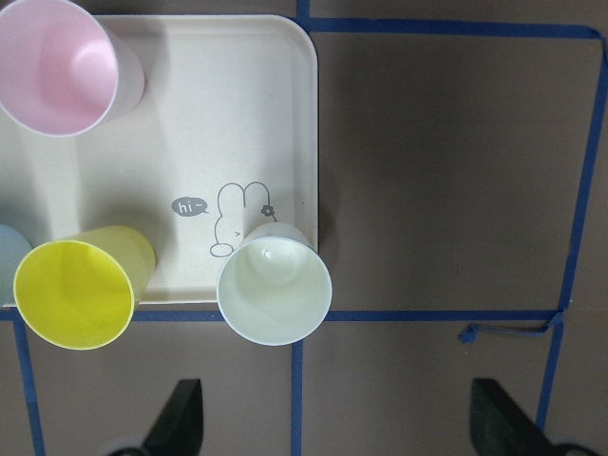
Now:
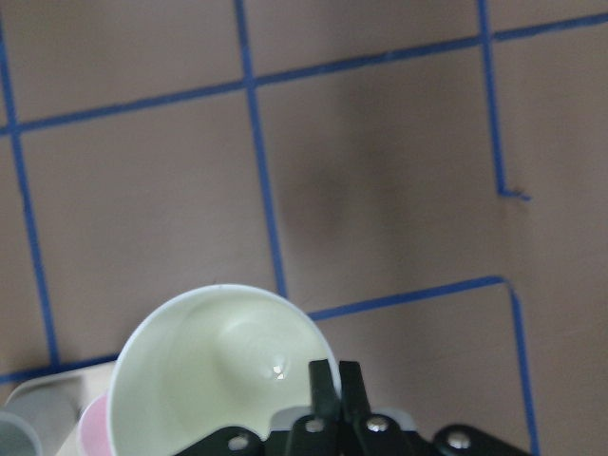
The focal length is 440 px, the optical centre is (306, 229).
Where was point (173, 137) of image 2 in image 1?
out of view
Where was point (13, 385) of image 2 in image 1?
out of view
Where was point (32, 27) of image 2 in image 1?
out of view
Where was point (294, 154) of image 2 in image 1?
out of view
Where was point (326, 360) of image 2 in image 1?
on the gripper
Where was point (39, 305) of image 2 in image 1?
out of view
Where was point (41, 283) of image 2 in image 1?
out of view
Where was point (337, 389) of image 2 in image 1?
on the gripper
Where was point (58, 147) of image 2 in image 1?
out of view
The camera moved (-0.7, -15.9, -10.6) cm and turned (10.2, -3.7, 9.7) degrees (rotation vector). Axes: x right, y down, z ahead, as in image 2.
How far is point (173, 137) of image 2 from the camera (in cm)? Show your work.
Same point in image 1: out of view, so can't triangulate
Depth by eye ≈ 43.9 cm
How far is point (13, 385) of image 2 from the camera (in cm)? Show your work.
Same point in image 1: out of view, so can't triangulate
Depth by eye ≈ 45.8 cm
